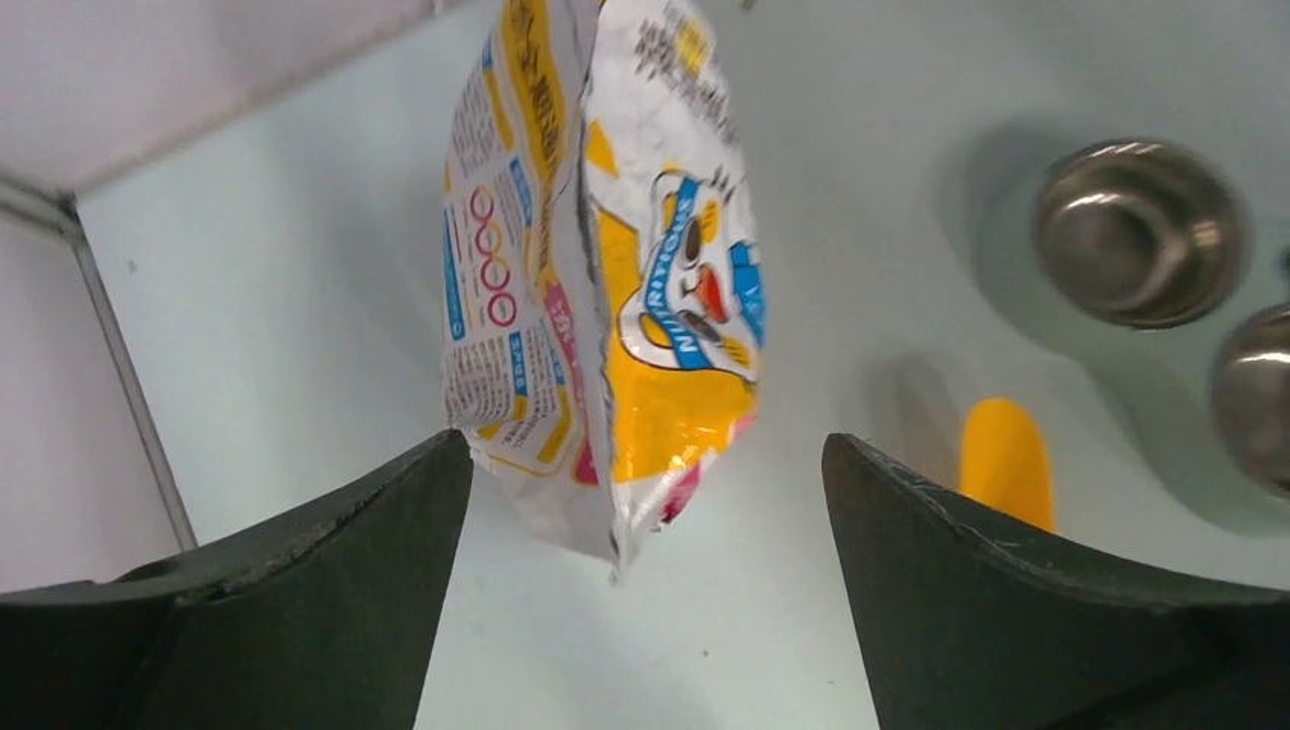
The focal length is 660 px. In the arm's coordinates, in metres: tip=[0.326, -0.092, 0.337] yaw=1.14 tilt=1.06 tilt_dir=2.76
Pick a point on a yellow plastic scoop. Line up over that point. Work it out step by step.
Yellow plastic scoop: at (1006, 478)
Spot straight below the gripper: (669, 461)
Offset right in the image ≈ 0.211 m
Offset up in the image ≈ -0.006 m
Image right, in the arm's axes = (cos(yaw), sin(yaw)) = (cos(1.14), sin(1.14)) = (0.418, 0.909)
Image up, in the arm's axes = (-sin(yaw), cos(yaw)) = (-0.909, 0.418)
Move = offset right * image right + offset up * image up = 0.211 * (0.418, 0.909) + (-0.006) * (-0.909, 0.418) = (0.094, 0.189) m
Target = tip + move = (0.326, -0.092) + (0.094, 0.189) = (0.420, 0.097) m
Distance to move = sqrt(0.094^2 + 0.189^2) = 0.211 m
Lined up to begin with (within 0.02 m)? 0.211 >= 0.02, so no
